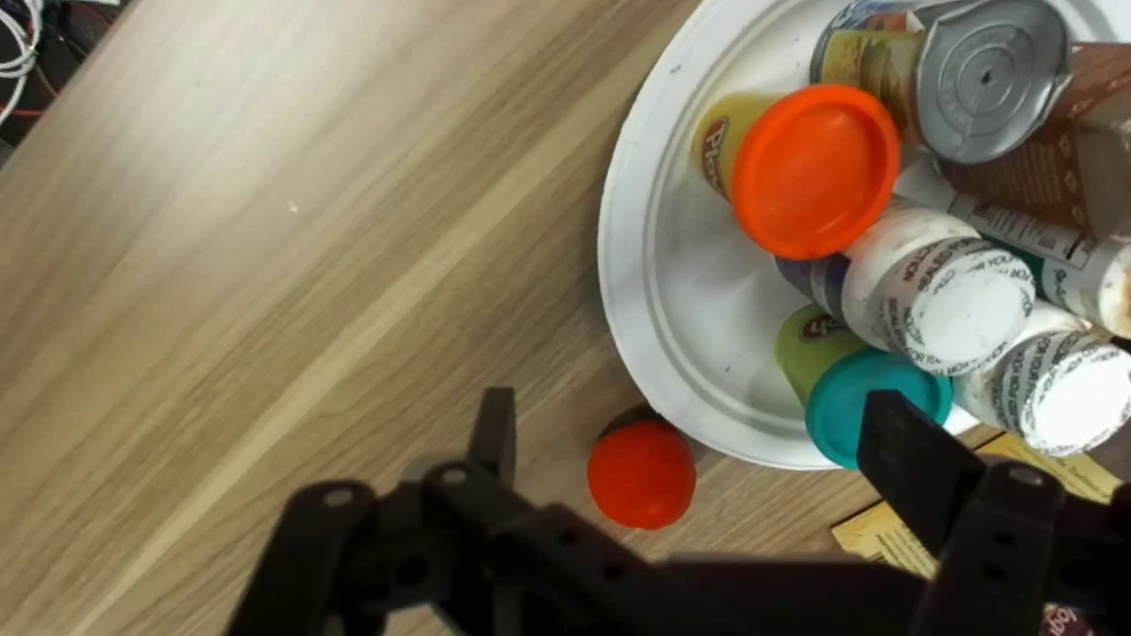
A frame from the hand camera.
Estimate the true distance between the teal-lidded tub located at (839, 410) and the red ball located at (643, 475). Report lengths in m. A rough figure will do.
0.08
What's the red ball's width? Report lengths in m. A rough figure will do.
0.05
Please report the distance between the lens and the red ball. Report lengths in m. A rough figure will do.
0.25
